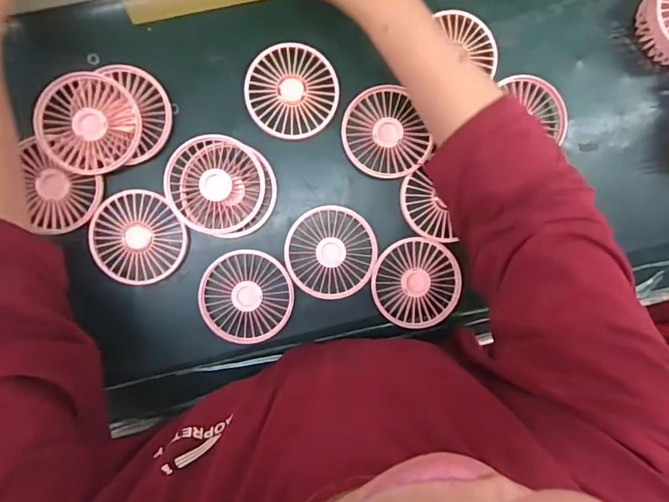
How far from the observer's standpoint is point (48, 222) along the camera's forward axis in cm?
41.7

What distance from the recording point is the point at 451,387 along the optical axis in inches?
11.59

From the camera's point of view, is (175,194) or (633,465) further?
(175,194)

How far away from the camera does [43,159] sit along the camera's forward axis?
42.6cm

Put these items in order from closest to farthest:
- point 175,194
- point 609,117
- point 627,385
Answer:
point 627,385
point 175,194
point 609,117

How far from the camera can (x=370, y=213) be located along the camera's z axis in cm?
45.5

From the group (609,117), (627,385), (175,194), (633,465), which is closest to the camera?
(633,465)

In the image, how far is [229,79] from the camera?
430 mm

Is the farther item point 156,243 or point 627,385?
point 156,243

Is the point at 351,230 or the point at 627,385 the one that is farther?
the point at 351,230

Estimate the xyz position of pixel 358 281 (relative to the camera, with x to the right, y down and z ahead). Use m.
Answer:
(0.024, 0.030, 0.454)

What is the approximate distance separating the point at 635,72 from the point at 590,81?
5.0cm

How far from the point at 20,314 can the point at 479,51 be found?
0.45 m

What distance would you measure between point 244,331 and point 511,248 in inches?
10.10

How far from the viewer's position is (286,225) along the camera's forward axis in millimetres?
450

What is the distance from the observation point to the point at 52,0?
409mm

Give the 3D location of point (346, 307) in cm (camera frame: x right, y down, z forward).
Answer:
(1.2, 5.6, 45.4)

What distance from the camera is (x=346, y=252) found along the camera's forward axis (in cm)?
45.2

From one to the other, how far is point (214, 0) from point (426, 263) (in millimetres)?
319

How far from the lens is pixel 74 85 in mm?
408

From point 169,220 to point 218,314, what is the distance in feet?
0.33

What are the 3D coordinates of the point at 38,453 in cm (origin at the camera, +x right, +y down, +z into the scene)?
(-17.3, 11.9, 26.7)

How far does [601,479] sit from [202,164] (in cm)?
37.5
